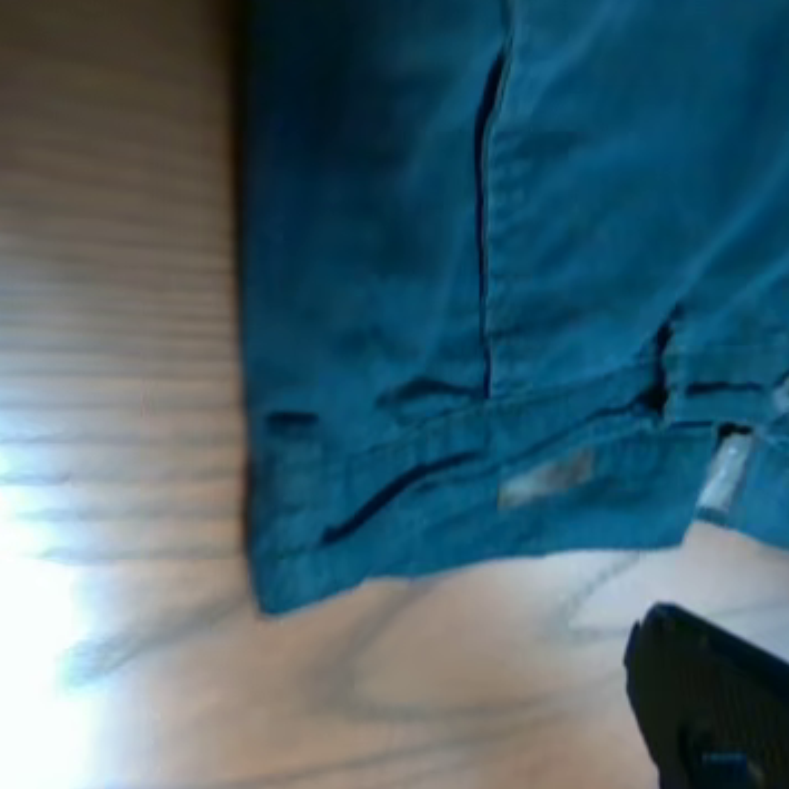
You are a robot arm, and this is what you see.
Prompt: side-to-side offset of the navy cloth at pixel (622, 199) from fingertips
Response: 0.085 meters to the right

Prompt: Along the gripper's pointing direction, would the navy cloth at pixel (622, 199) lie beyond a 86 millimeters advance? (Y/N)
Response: Y

